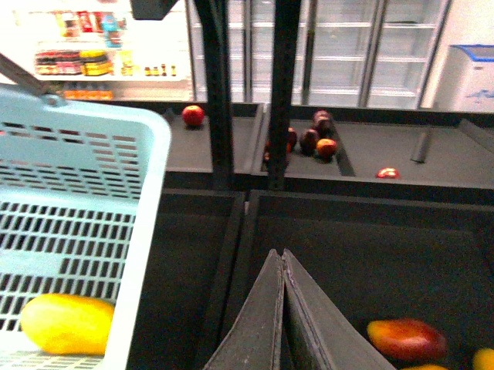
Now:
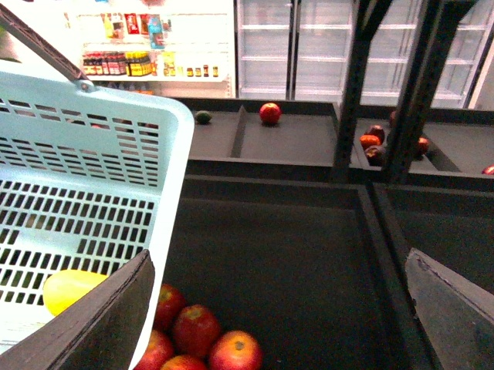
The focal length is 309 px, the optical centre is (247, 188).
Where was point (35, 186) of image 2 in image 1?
[14, 204]
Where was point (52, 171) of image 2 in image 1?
[30, 188]
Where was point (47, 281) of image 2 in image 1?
[27, 305]
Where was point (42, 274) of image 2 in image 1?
[22, 298]
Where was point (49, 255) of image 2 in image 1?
[29, 277]
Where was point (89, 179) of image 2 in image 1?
[69, 195]
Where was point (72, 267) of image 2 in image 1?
[55, 289]
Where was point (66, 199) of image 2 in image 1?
[47, 216]
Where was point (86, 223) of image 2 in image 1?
[68, 242]
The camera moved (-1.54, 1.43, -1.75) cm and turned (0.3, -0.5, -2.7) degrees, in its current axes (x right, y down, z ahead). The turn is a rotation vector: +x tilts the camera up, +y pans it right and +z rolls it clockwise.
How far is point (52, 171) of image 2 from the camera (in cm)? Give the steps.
In image 1: (30, 188)
Lens distortion: small
Corrected for the turn = (30, 188) rotated by (-0.3, 0.5, 2.7) degrees = (34, 180)
Parallax in x = 34 - 52 = -18 px
Pixels from centre = 34 - 247 = -213 px
Depth = (focal length * move right - pixels from centre * move ahead) / parallax = (309 * (-1.54) - (-213) * (-1.75)) / (-18) = (-475.86 - 372.75) / (-18) = -848.61 / (-18) = 47.1 cm
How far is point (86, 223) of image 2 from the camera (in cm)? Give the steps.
In image 1: (68, 242)
Lens distortion: small
Corrected for the turn = (68, 242) rotated by (-0.3, 0.5, 2.7) degrees = (69, 235)
Parallax in x = 69 - 86 = -17 px
Pixels from centre = 69 - 247 = -178 px
Depth = (focal length * move right - pixels from centre * move ahead) / parallax = (309 * (-1.54) - (-178) * (-1.75)) / (-17) = (-475.86 - 311.5) / (-17) = -787.36 / (-17) = 46.3 cm
